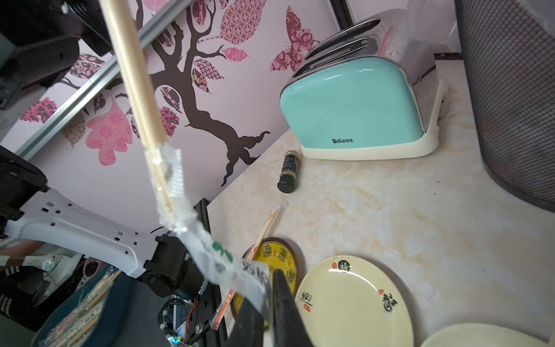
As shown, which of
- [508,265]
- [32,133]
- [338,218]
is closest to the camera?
[508,265]

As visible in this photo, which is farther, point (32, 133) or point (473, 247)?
point (32, 133)

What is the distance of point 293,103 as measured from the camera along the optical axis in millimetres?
423

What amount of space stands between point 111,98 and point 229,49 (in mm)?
346

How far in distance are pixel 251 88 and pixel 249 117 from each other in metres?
0.086

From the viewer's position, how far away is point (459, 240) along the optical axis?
0.283m

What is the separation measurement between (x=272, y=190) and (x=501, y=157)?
0.413 metres

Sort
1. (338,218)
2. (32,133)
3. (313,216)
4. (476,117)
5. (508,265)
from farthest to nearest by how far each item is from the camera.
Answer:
1. (32,133)
2. (313,216)
3. (338,218)
4. (476,117)
5. (508,265)

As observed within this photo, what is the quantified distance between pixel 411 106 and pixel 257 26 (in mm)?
489

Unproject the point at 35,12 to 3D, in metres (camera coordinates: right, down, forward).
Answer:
(-0.186, -0.115, 0.144)

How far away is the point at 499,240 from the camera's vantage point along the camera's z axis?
0.263 m

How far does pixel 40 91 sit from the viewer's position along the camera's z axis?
188 millimetres

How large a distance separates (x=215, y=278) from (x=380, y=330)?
0.922ft

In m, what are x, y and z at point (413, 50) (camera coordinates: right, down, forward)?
(0.209, -0.178, 0.324)

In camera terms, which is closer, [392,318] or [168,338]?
[392,318]

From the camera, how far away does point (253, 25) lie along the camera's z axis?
0.587 meters

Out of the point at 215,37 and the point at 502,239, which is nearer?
the point at 502,239

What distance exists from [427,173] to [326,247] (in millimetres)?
205

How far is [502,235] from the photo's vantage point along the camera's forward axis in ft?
0.866

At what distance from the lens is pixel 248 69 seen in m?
0.630

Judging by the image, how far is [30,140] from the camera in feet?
1.543

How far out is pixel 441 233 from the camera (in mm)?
298

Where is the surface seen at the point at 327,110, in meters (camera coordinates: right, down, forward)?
(0.092, -0.111, 0.389)
